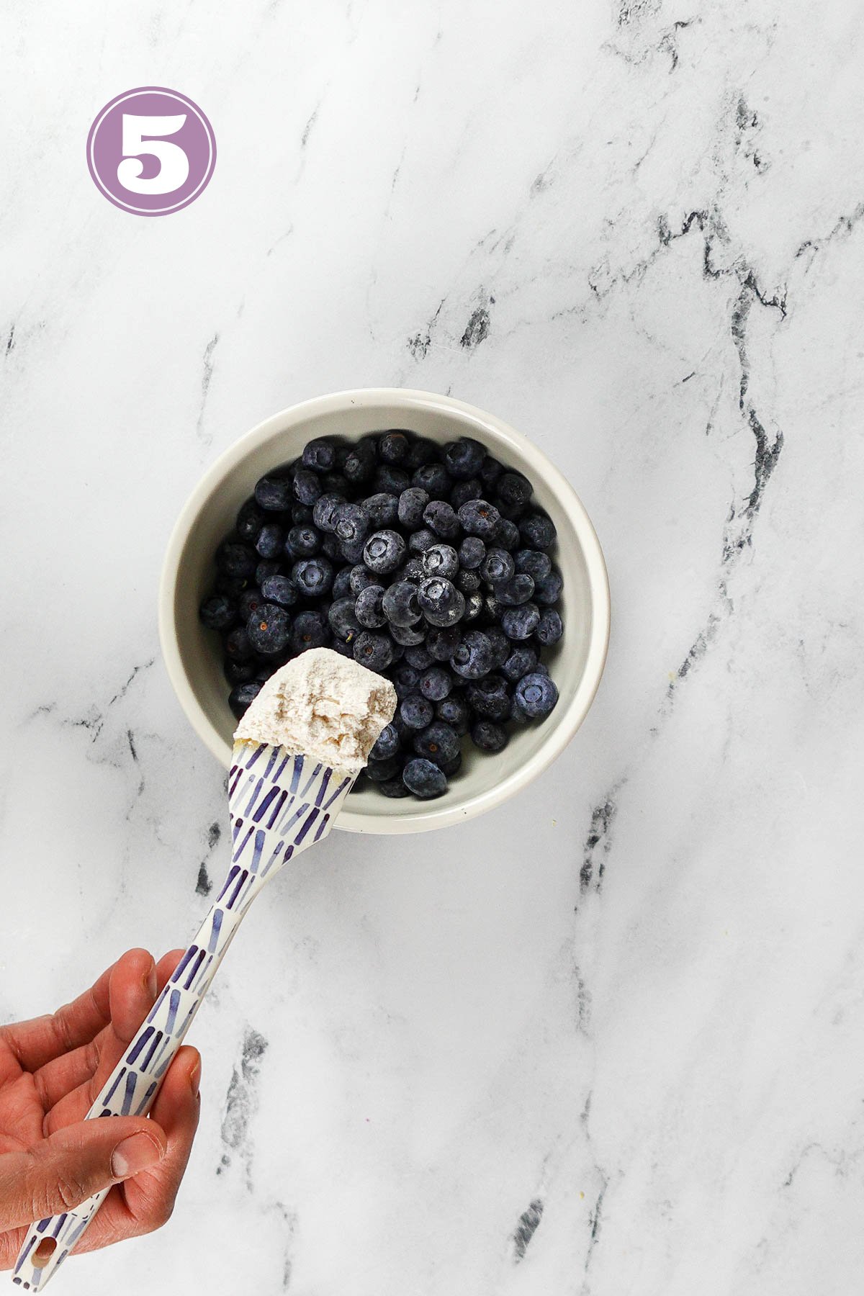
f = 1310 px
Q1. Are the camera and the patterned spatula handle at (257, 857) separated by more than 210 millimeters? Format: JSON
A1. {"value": true}

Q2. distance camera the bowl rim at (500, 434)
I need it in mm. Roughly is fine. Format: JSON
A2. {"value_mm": 438}

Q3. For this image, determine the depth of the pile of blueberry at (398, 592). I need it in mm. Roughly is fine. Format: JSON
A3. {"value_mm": 429}

